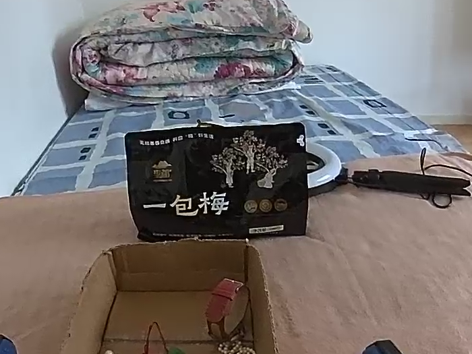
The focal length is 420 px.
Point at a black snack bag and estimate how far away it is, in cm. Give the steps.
Pixel: (207, 182)
Endpoints: (127, 183), (307, 179)
Apparent size = sqrt((307 - 127)^2 + (183 - 179)^2) = 180 px
True size ≈ 23.5 cm
Depth = focal length * true size / apparent size = 420 * 23.5 / 180 = 54.8 cm
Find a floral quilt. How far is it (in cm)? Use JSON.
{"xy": [207, 44], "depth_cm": 117.9}
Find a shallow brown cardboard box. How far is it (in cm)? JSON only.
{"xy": [135, 285], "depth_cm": 47.4}
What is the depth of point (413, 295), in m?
0.421
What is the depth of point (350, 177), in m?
0.663
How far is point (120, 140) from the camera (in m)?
0.995
